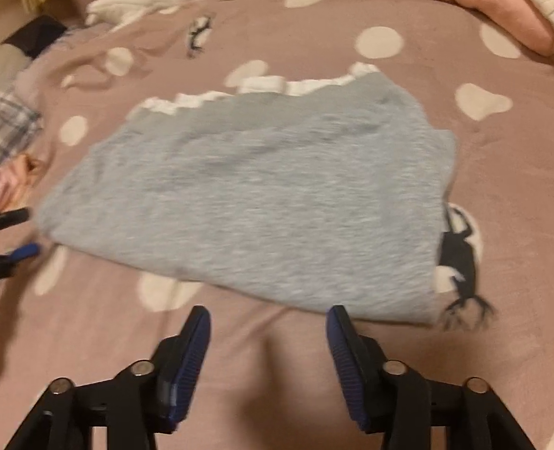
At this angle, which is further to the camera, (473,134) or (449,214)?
(473,134)

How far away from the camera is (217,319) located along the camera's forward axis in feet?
0.57

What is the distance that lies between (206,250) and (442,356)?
170 millimetres

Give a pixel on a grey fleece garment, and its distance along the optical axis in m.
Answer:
(263, 202), 0.220 m

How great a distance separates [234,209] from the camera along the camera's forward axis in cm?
22.4

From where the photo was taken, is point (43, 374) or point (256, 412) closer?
point (256, 412)

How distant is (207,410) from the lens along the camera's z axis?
13.6cm

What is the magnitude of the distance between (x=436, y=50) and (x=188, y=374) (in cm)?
42.0

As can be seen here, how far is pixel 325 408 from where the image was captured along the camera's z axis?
12.5cm

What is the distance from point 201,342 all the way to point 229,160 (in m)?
0.18

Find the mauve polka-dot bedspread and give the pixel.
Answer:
[533, 340]

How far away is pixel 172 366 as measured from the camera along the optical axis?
0.08 m

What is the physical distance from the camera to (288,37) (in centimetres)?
37.9

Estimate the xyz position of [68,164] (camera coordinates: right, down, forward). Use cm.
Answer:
(-38.8, -11.8, 43.6)

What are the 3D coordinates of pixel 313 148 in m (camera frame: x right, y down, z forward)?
(0.031, -0.064, 0.239)

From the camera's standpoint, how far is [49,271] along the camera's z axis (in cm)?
25.9

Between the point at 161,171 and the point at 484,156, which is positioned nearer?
the point at 484,156

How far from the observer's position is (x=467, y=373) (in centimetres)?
11.5

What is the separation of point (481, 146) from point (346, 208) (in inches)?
5.32
